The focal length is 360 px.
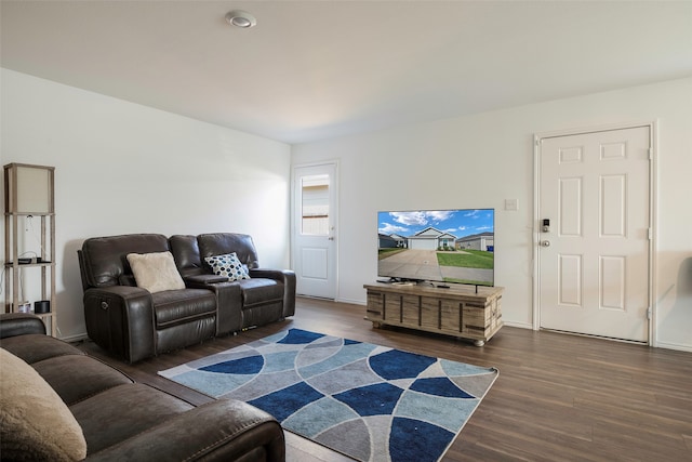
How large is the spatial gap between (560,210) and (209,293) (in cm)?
360

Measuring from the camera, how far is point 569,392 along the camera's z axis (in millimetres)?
2371

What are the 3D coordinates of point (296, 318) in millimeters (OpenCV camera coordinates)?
(-585, 1041, 4305)

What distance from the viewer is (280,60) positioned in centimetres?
287

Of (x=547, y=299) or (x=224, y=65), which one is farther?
(x=547, y=299)

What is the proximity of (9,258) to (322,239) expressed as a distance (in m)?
3.47

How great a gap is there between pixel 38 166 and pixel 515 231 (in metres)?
4.53

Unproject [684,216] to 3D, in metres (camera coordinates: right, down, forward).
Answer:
(3.00, -0.12, 3.21)

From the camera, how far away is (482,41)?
260 cm

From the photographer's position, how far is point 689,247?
320cm

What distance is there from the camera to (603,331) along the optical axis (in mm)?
3535

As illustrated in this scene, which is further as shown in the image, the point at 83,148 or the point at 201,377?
the point at 83,148

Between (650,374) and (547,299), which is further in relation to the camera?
(547,299)

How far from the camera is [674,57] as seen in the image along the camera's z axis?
284cm

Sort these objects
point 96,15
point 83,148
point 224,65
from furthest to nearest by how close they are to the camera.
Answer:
point 83,148, point 224,65, point 96,15

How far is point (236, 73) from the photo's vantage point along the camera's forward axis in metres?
3.11

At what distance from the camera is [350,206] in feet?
17.0

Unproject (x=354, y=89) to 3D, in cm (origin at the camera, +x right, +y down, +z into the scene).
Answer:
(8, -136, 347)

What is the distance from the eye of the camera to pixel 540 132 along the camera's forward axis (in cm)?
383

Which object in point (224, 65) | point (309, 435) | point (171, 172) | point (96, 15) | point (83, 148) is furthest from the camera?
point (171, 172)

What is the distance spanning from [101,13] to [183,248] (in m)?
2.31

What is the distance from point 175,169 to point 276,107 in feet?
4.72

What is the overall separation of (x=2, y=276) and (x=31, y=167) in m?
0.96
